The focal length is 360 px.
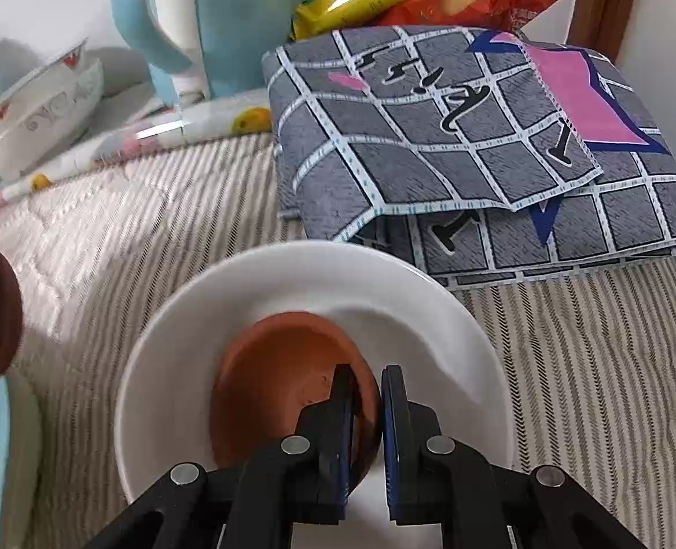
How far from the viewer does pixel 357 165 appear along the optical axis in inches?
5.28

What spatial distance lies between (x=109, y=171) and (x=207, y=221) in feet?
0.481

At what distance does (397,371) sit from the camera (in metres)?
0.109

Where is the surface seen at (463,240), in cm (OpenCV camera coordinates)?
(6.3, -1.8, 17.2)

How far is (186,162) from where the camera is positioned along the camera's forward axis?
250mm

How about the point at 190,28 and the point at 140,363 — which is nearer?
the point at 140,363

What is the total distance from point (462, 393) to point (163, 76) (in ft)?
1.048

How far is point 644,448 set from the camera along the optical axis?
11.3 cm

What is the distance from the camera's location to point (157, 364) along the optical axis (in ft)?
0.357

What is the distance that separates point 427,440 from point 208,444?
3.25 inches

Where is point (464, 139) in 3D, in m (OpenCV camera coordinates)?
(0.068, -0.075, 0.177)

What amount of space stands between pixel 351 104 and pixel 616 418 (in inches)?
8.24

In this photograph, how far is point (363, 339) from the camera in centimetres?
12.7

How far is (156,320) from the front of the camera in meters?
0.111

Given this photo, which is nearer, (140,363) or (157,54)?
(140,363)

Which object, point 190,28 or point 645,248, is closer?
point 645,248

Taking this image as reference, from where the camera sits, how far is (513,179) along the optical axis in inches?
6.53

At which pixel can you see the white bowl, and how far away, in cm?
(222, 331), 12.5 cm
